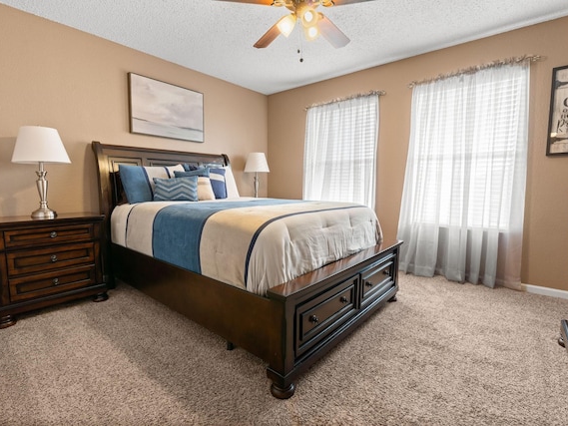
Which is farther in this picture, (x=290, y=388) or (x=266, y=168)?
(x=266, y=168)

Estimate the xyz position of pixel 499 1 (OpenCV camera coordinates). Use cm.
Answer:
(176, -174, 240)

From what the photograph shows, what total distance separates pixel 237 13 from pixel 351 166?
225cm

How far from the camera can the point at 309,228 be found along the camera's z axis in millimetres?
1743

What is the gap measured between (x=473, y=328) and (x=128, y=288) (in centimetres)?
299

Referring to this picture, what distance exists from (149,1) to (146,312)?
2.56 meters

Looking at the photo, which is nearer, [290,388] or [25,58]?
[290,388]

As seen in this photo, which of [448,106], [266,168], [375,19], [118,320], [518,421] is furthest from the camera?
[266,168]

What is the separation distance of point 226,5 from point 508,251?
3.49 metres

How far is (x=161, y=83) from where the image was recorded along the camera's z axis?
3.36m

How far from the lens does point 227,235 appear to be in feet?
5.38

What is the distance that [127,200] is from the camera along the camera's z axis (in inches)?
113

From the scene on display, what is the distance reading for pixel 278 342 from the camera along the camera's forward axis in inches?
54.7

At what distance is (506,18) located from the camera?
2.65 meters

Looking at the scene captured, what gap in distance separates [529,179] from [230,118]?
3.64 metres

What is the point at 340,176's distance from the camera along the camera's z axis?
4.02 m

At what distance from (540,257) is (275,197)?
339cm

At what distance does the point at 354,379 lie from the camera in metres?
1.54

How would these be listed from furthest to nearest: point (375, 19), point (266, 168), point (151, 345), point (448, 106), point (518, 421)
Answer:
point (266, 168)
point (448, 106)
point (375, 19)
point (151, 345)
point (518, 421)

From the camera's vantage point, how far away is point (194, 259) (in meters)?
1.83

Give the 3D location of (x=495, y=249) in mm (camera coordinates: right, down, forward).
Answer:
(2111, 369, 2928)

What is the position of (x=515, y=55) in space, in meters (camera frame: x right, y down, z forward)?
(2.23, -1.52, 2.83)

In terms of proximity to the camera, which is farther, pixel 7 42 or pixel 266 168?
pixel 266 168
